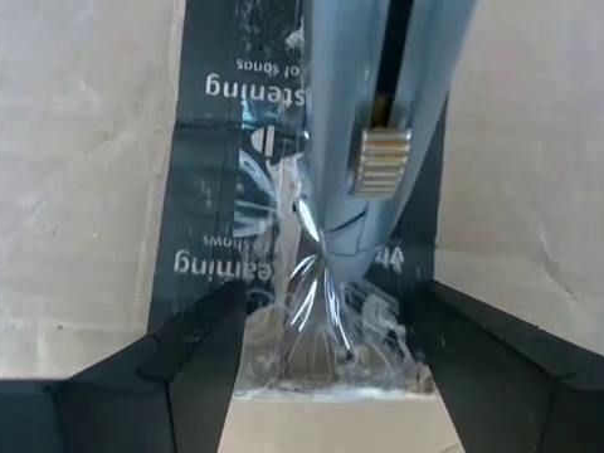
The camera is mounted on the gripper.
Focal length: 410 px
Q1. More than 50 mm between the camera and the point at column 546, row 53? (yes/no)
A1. yes

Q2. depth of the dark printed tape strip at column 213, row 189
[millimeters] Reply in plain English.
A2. The dark printed tape strip at column 213, row 189 sits about 100 mm away.

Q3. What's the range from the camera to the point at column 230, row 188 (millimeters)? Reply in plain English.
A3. It's roughly 101 mm from the lens.

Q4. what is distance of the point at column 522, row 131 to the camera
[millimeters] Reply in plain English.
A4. Maybe 111 mm.

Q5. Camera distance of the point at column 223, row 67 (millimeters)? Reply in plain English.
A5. It's about 102 mm away.

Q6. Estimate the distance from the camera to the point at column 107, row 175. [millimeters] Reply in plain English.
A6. It's roughly 104 mm from the lens.

